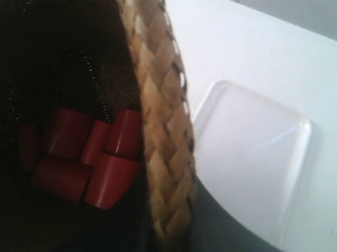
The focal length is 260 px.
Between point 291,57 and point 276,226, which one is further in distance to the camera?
point 291,57

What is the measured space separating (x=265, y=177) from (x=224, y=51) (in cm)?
26.2

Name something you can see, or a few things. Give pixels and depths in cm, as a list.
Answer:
- tray (247, 158): 43.1 cm

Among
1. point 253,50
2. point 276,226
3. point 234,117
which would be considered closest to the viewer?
point 276,226

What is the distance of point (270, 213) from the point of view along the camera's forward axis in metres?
0.396

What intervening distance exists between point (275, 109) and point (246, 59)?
117 millimetres

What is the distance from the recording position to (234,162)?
16.74 inches

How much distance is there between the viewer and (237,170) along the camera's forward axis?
42.0 cm

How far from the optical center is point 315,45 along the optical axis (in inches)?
22.39

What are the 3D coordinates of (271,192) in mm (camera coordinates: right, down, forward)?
(162, 122, 410)

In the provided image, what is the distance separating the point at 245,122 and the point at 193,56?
16.7 cm

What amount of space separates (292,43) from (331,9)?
0.110 m

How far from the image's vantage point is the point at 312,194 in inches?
16.36

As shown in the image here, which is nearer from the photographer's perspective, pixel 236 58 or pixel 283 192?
pixel 283 192

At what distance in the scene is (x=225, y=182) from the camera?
410mm

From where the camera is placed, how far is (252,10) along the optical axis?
1.974 ft

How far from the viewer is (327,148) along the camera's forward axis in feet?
1.494

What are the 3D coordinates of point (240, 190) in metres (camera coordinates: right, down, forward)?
(0.113, 0.119, 0.406)
